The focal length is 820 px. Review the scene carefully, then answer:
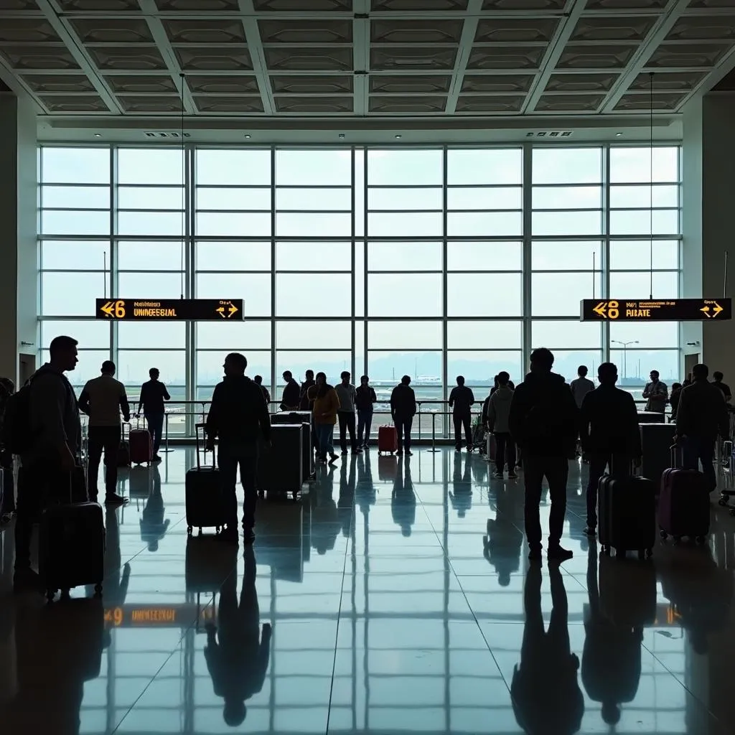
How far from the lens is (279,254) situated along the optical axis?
22.7 metres

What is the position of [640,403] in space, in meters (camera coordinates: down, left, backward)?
(0.97, -7.29, -21.98)

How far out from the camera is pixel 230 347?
2262 centimetres

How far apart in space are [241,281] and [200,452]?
200 inches

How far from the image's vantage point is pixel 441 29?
15562mm

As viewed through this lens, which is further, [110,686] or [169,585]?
[169,585]

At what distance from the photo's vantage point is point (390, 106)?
65.3 ft

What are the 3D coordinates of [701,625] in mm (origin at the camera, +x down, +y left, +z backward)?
(1579, -2045, -5043)

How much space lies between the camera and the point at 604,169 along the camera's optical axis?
22.3 metres

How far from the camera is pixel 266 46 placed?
639 inches

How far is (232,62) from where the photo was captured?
1712 cm

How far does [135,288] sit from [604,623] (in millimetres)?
19439

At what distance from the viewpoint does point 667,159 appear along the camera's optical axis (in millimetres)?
22219

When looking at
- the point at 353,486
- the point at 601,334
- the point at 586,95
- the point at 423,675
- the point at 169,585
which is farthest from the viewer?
the point at 601,334

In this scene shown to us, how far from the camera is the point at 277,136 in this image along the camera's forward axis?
71.2 feet

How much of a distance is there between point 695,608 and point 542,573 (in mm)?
1297

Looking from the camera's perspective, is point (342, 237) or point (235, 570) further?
point (342, 237)

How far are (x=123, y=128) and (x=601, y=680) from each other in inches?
779

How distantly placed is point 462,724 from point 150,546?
4.76 m

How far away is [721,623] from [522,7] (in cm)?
1236

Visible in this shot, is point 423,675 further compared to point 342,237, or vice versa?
point 342,237

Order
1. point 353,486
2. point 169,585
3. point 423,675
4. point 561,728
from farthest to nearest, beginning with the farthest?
point 353,486, point 169,585, point 423,675, point 561,728

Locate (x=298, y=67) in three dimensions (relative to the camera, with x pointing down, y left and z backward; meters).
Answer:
(-6.32, 1.46, -17.39)
